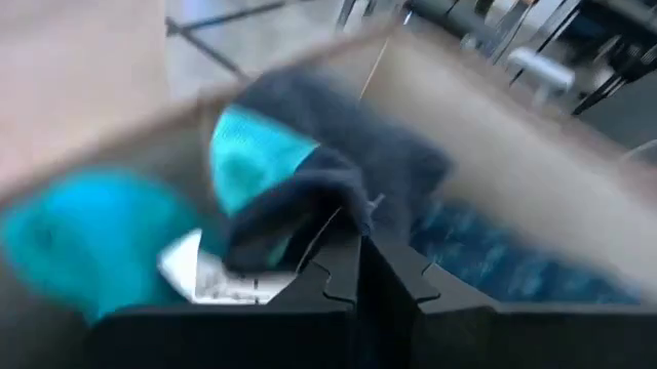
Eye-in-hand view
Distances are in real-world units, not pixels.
### How much distance lies between point 112,62 and point 54,351, point to point? Tell me briefly.
Around 221 mm.

### What's the distance to point 534,233 from the camera position? Tell me briefly.
207 mm.

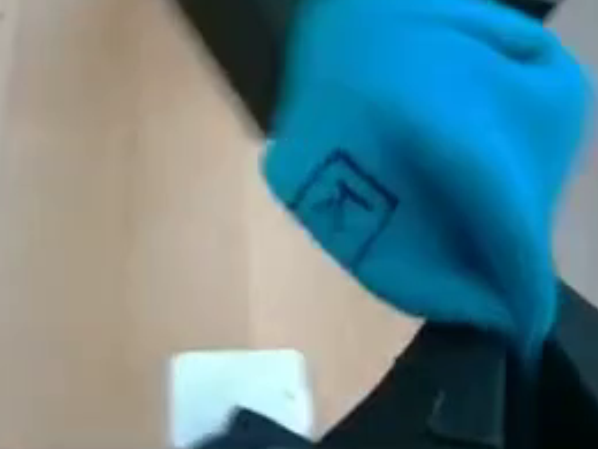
### How much distance lies between point 589,65 and point 403,445, point to point? Tell me briefly.
Around 306 mm.

### What's the distance to point 403,445 from the camera position? Tell me briefly.
59 mm.

